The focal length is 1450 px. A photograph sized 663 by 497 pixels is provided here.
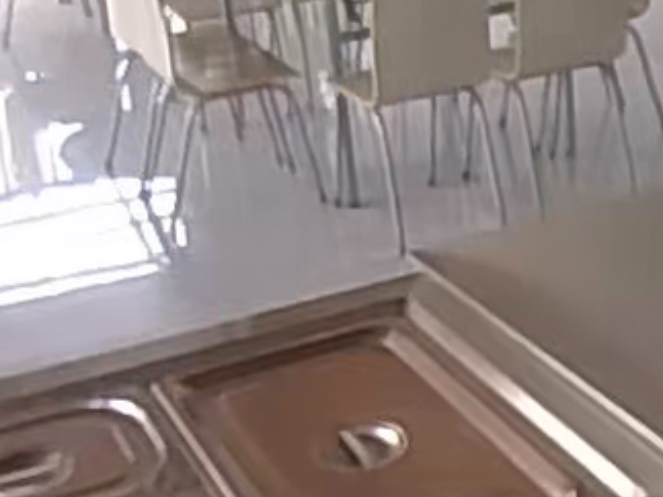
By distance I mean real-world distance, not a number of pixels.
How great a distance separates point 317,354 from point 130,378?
0.226 metres

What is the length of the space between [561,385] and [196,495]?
413 millimetres

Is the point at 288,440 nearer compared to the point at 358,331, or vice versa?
the point at 288,440

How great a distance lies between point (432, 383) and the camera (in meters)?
1.689

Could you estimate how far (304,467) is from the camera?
159.4 cm

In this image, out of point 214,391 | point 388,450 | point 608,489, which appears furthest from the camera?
point 214,391

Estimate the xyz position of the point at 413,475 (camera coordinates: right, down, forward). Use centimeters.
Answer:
(8.9, 24.4, 156.8)

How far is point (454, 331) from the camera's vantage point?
5.840ft

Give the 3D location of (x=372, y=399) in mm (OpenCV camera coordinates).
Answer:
(48, 174, 1686)

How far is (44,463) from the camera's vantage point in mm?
1606

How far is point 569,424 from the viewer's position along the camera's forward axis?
1.533 meters

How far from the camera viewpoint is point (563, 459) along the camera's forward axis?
150.0 cm

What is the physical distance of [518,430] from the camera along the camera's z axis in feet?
5.155

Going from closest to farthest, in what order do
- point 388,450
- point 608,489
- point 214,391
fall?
point 608,489 < point 388,450 < point 214,391

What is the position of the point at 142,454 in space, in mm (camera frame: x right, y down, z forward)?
(-207, 228, 1638)

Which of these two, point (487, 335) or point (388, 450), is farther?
point (487, 335)

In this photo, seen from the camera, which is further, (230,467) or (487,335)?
(487,335)

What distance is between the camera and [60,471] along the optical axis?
1602 mm

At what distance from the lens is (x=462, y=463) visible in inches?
61.29

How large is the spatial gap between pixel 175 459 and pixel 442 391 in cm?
30.8

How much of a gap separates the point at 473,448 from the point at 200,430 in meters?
0.324

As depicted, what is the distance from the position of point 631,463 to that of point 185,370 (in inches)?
23.41

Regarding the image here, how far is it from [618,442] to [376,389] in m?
0.335
